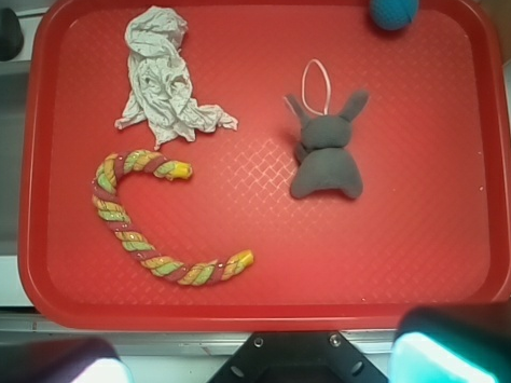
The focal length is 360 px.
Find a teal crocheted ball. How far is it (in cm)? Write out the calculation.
Pixel: (394, 2)
Opposite edges: (370, 4), (418, 4)
Size in the image = 418 − 370 = 48 px
True size ≈ 4.1 cm
Depth = focal length × true size / size in the image = 360 × 4.1 / 48 = 30.7 cm
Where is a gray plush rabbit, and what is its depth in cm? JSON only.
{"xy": [327, 153], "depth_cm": 26.9}
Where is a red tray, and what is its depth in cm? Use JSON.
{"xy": [445, 250], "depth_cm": 29.8}
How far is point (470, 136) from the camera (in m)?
0.306
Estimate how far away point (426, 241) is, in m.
0.298
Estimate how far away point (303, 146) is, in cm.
28.2
